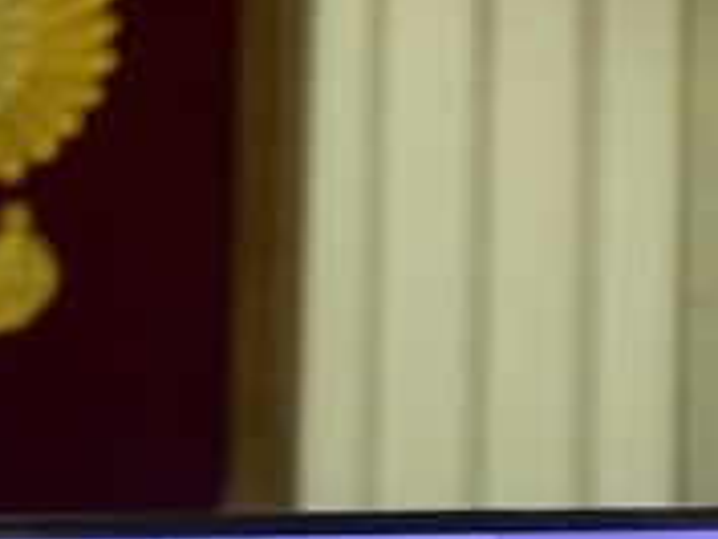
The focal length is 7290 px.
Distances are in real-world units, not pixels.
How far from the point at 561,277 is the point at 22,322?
0.55 meters

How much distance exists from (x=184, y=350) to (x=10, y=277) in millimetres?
212

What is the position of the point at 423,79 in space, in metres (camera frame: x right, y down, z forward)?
(0.06, -0.17, 6.40)

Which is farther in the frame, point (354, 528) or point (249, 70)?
point (249, 70)

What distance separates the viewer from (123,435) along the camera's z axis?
21.2ft

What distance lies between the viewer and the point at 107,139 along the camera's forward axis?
21.5 feet

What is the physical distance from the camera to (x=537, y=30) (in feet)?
20.9

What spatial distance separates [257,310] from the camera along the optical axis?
639cm

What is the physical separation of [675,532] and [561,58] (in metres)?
1.29

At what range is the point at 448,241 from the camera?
6355mm

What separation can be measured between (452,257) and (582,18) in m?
0.24

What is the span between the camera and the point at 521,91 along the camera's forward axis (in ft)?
20.8

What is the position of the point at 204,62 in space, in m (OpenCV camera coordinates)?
(-0.14, -0.18, 6.51)

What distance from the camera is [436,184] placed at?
251 inches

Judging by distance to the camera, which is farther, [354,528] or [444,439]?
[444,439]

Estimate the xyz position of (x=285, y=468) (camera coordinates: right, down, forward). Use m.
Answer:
(-0.06, 0.17, 6.35)

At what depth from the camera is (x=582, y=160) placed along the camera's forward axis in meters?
6.31

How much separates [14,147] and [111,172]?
0.12 metres

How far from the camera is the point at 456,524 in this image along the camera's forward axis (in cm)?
517

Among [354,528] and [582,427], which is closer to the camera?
[354,528]

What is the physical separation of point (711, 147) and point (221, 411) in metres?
0.51
